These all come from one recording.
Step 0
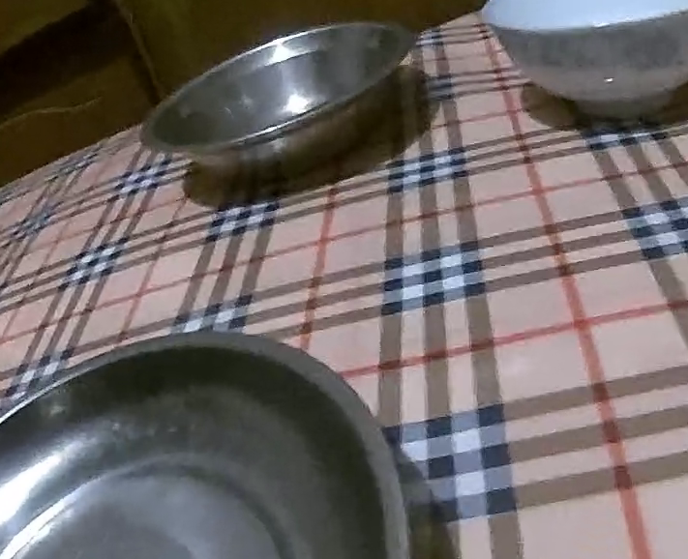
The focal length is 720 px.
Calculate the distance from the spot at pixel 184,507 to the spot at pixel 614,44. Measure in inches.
The distance of the spot at pixel 184,507 from the spot at pixel 614,44 is about 10.3 inches.
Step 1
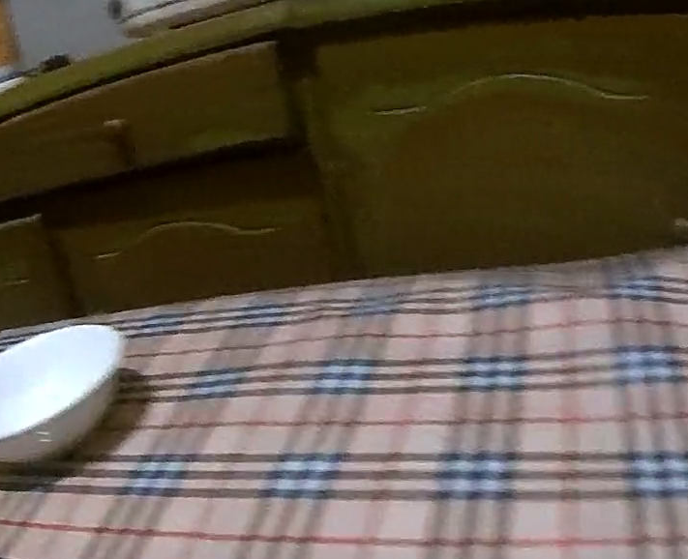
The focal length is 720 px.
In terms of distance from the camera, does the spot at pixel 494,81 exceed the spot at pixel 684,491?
yes
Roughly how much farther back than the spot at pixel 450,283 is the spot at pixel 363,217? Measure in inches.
Relative to the camera, the spot at pixel 363,217 is deeper than the spot at pixel 450,283 by 6.7 inches.
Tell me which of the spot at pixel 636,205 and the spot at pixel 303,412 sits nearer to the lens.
Between the spot at pixel 636,205 and the spot at pixel 303,412, the lens is nearest to the spot at pixel 303,412.
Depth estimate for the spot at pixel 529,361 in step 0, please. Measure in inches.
The spot at pixel 529,361 in step 0 is at a depth of 8.9 inches.
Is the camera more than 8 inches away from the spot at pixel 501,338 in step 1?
yes
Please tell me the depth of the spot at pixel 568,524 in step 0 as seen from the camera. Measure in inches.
The depth at the spot at pixel 568,524 in step 0 is 6.8 inches.
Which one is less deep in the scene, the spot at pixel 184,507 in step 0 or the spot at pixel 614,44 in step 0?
Comparing the spot at pixel 184,507 in step 0 with the spot at pixel 614,44 in step 0, the nearer to the camera is the spot at pixel 184,507 in step 0.
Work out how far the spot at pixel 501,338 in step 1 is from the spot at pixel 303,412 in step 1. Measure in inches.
The straight-line distance between the spot at pixel 501,338 in step 1 and the spot at pixel 303,412 in step 1 is 5.8 inches.
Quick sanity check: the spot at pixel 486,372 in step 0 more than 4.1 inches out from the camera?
yes
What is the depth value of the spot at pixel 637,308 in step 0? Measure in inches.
Seen from the camera, the spot at pixel 637,308 in step 0 lies at a depth of 9.1 inches.
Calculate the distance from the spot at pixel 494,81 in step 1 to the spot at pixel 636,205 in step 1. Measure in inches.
The distance from the spot at pixel 494,81 in step 1 to the spot at pixel 636,205 in step 1 is 7.1 inches.
